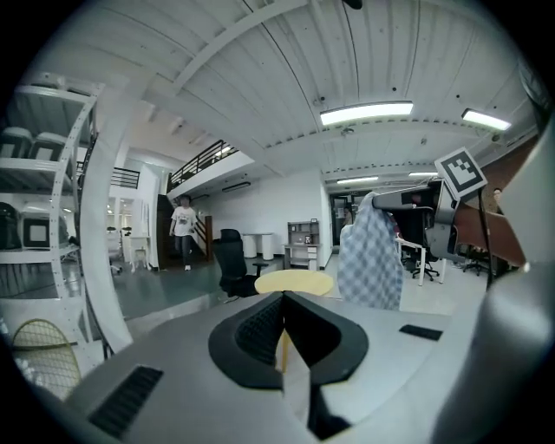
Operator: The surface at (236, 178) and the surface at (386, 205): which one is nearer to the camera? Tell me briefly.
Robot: The surface at (386, 205) is closest.
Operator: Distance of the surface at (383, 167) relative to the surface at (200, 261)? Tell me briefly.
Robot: 5.87 metres
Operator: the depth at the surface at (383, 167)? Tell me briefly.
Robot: It's about 3.06 metres away.
